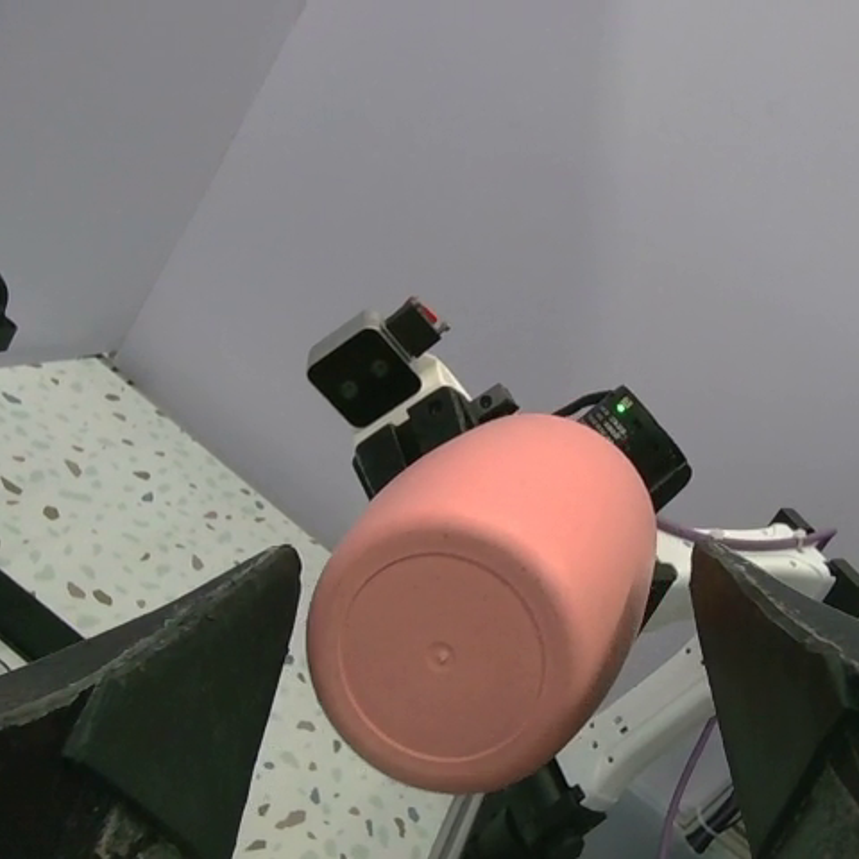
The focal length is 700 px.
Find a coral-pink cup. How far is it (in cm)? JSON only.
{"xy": [480, 598], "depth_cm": 11.8}
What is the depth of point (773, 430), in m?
0.82
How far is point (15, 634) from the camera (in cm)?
52.4
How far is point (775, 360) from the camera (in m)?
0.81
